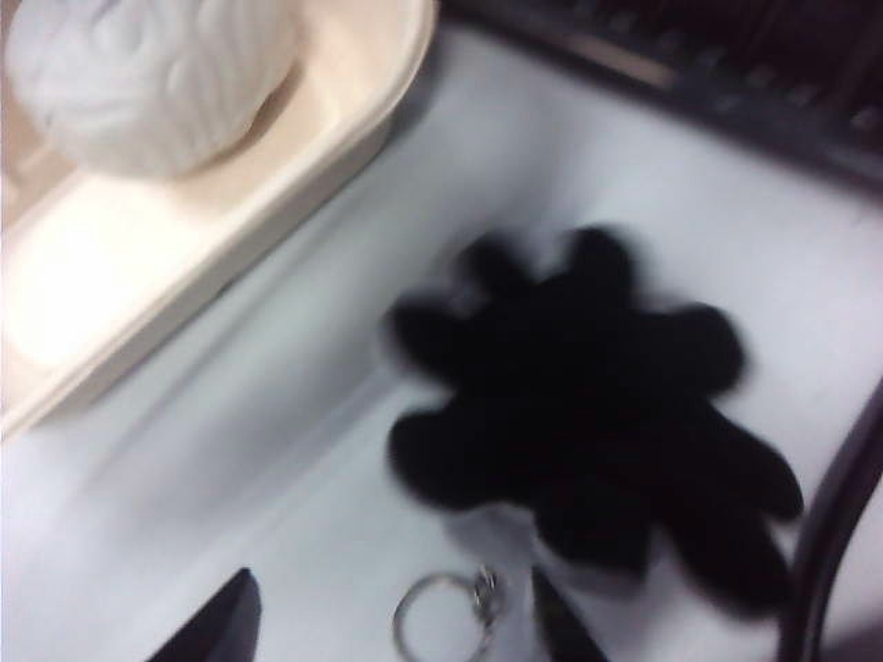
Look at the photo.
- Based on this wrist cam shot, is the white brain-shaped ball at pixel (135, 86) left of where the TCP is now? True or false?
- true
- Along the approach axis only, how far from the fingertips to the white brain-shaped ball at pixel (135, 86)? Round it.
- 9 centimeters forward.
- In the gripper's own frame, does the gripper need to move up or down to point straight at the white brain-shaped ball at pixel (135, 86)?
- Up.
